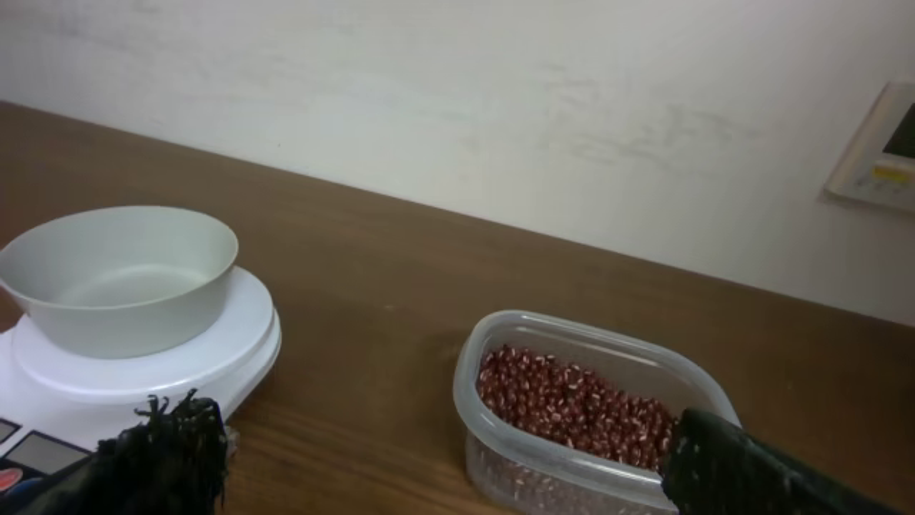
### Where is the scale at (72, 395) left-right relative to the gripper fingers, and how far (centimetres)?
20.5 centimeters to the left

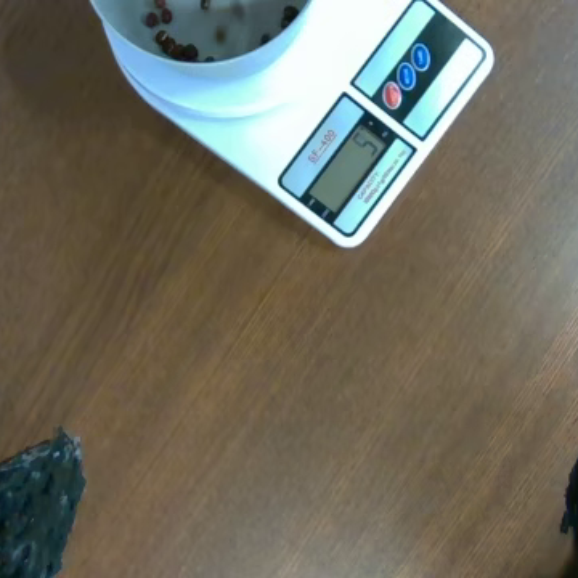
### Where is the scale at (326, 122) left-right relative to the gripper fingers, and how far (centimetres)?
0.4 centimeters to the left

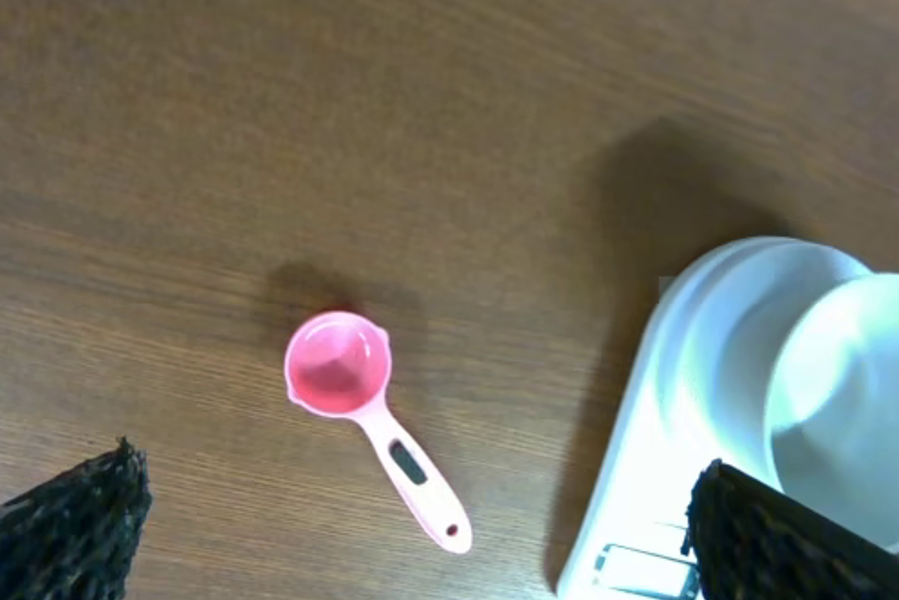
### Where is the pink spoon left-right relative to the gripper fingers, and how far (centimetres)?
4.2 centimeters to the left

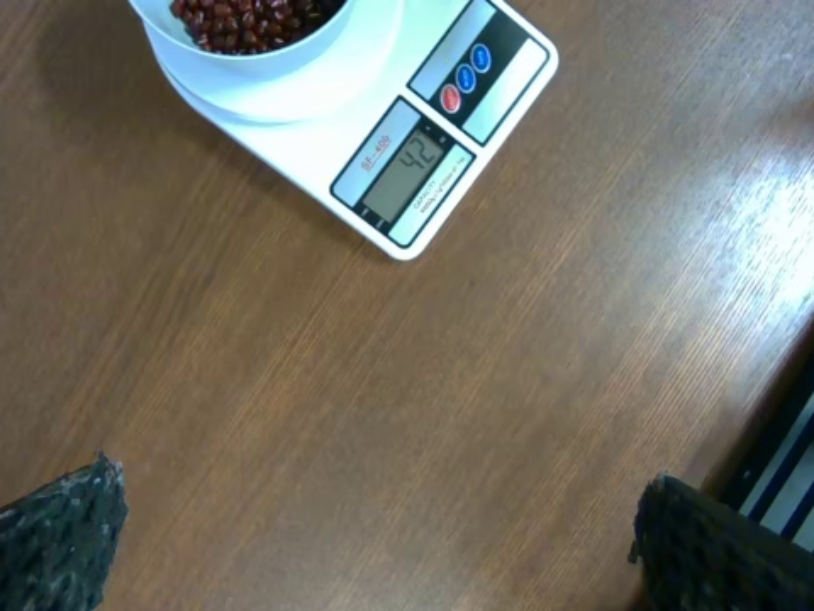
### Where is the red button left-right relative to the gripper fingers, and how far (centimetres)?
3.4 centimeters to the right

